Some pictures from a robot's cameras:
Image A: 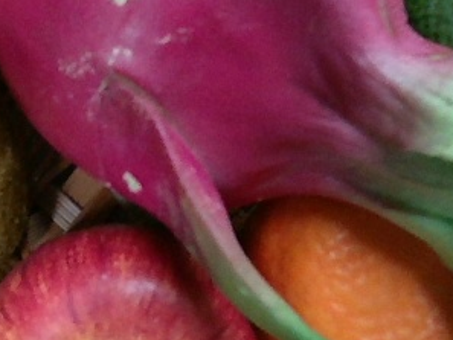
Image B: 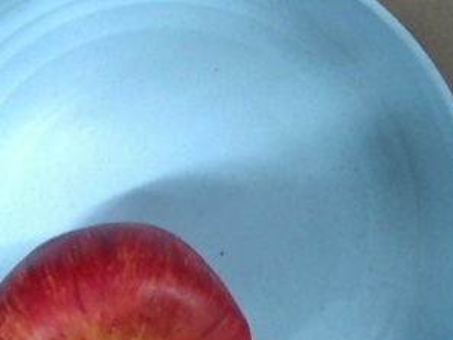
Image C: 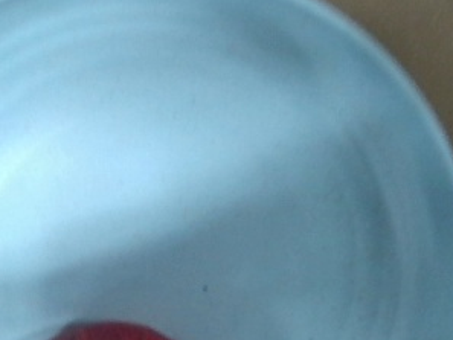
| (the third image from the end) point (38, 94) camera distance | 4.6 in |
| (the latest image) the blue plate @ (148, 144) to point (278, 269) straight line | 2.4 in |
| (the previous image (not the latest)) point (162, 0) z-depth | 7.2 in |
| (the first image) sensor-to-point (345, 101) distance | 4.5 in |
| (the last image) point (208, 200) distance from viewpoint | 7.6 in |
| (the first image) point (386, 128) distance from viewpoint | 4.5 in |
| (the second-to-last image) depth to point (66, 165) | 7.7 in |
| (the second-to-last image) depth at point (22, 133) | 7.6 in |
